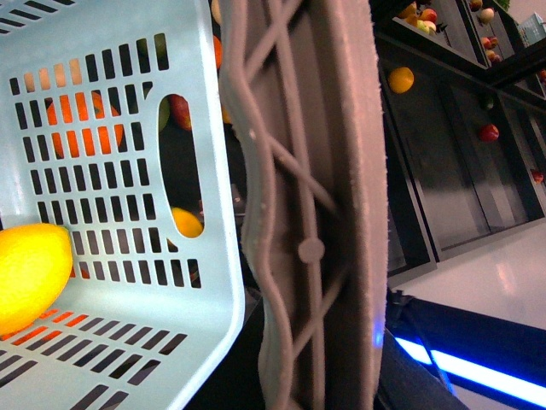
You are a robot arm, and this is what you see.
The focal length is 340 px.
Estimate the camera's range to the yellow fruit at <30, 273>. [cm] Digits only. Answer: 24.6
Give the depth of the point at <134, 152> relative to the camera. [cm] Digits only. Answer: 25.8
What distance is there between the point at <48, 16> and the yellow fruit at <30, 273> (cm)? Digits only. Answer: 18.8
